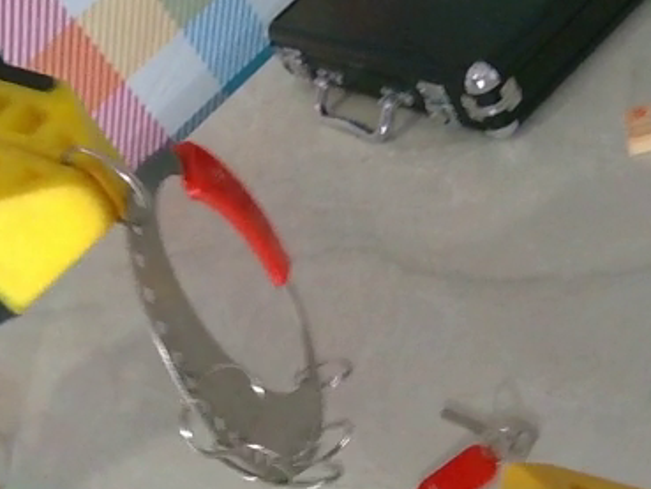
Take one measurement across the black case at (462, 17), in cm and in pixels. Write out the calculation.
Real span ≈ 31.0 cm
Edge pixels: (270, 26), (628, 11)
Span in the image = sqrt((628 - 270)^2 + (26 - 11)^2) = 358 px
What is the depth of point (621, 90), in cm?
47.0
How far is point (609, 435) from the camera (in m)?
0.333
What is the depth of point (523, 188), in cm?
46.4
